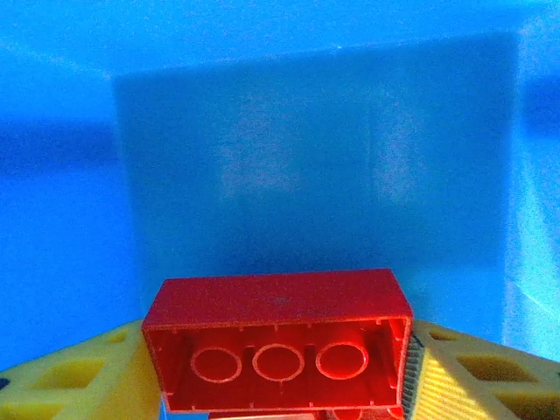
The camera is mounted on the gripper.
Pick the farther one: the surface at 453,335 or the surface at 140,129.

surface at 140,129

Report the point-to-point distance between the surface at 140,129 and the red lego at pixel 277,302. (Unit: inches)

3.0

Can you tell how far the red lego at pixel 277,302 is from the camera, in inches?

3.2

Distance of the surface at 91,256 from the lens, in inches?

4.1

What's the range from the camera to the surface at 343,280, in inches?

3.4

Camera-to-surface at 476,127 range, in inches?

4.0

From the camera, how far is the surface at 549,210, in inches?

3.7

